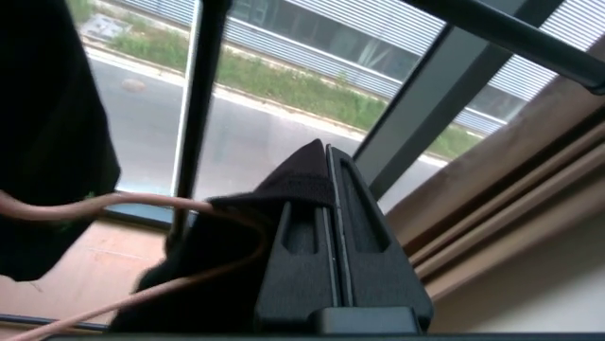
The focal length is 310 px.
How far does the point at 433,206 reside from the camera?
3.175ft

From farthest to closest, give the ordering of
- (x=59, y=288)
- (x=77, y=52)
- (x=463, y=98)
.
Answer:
(x=59, y=288)
(x=463, y=98)
(x=77, y=52)

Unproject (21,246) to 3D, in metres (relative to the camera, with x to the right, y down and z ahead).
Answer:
(-0.474, 0.126, 0.508)

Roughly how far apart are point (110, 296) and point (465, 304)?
125.6cm

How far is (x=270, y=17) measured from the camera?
868mm

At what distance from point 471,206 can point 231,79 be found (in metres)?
0.84

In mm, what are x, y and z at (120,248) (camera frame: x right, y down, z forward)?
(-708, 298, 1180)

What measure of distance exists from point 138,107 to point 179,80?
0.663 ft

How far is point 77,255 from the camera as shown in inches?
43.71

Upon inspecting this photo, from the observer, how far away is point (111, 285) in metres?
1.09

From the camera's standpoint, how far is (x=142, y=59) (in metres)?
0.94

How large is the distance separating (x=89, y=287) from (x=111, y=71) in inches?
29.23

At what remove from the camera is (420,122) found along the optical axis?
806mm

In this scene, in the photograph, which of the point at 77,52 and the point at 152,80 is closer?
the point at 77,52

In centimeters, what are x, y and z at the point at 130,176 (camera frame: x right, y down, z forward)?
(-73.5, 2.2, 130.3)

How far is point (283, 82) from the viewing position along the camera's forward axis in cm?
100.7

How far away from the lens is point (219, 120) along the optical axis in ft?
3.65

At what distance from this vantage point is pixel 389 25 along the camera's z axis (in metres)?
0.88

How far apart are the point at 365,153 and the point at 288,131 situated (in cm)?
29.4

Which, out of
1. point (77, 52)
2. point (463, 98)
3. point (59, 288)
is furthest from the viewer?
point (59, 288)

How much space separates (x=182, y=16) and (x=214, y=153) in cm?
51.9

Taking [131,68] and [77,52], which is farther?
[131,68]
